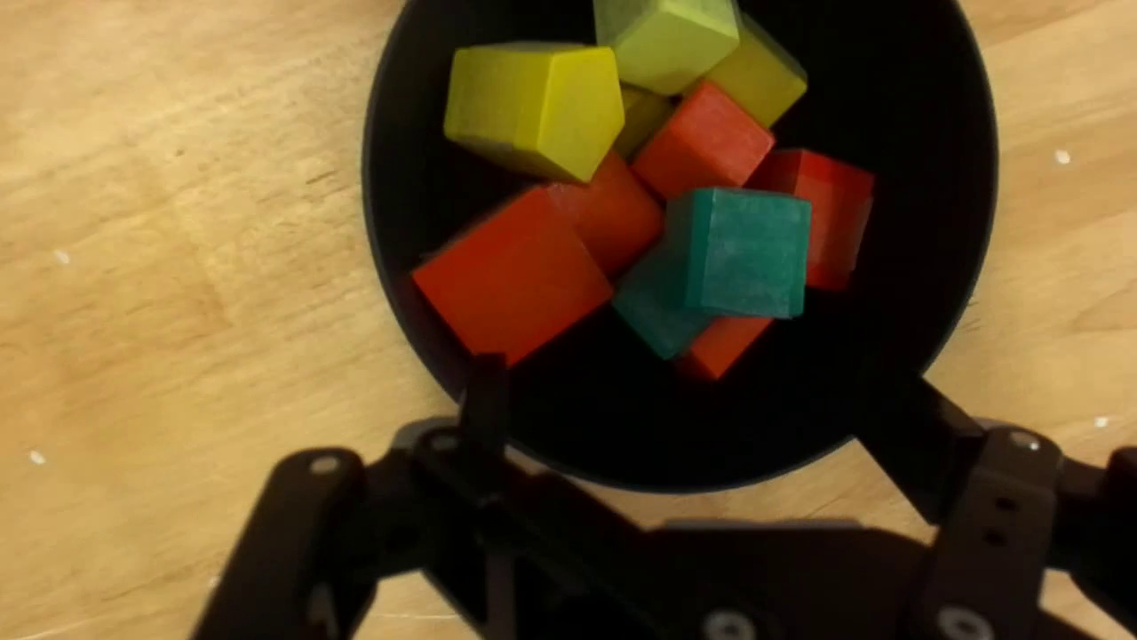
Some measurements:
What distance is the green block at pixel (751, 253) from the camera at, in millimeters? 175 mm
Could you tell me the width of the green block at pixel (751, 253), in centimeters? 3.3 cm
